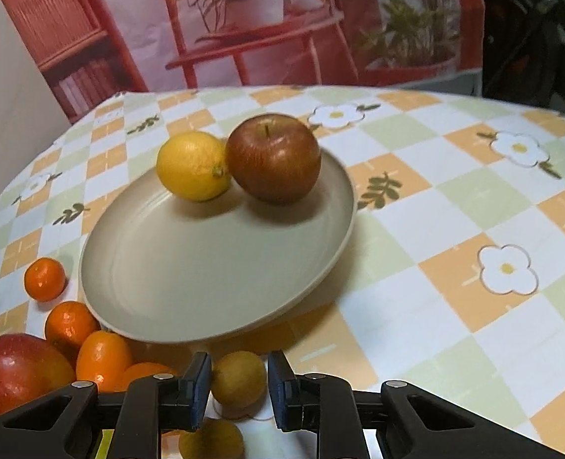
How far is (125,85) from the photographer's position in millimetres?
781

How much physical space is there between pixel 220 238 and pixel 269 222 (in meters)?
0.035

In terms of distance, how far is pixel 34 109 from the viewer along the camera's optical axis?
967mm

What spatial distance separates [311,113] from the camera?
14.67 inches

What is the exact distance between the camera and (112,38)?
0.700 meters

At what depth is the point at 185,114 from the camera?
0.447 metres

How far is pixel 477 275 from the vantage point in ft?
0.637

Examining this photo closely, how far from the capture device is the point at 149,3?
0.684 meters

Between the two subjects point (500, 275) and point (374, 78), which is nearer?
point (500, 275)

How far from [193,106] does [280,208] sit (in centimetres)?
27.3

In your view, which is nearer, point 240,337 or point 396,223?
point 240,337

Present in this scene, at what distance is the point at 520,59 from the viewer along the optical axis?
0.928 metres

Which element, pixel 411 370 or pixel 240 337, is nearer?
pixel 411 370

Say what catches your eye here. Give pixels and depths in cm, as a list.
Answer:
- small brown fruit (239, 378): 13.2 cm
- lemon (193, 165): 25.8 cm
- table (480, 204): 23.4 cm
- plate (206, 268): 23.8 cm
- dark red apple (274, 157): 23.2 cm

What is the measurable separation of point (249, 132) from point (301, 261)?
93 mm

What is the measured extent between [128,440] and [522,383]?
0.571 ft

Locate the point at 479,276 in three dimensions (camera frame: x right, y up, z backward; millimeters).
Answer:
(116, -24, -194)

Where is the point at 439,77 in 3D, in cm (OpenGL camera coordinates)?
(49.9, 48.4, -102.4)
